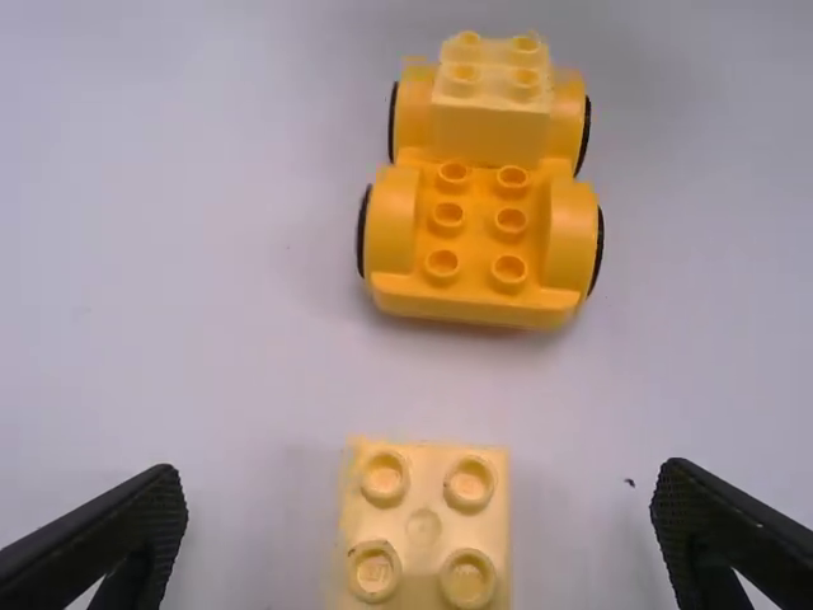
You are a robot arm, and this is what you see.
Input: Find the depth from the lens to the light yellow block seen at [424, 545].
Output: 0.089 metres
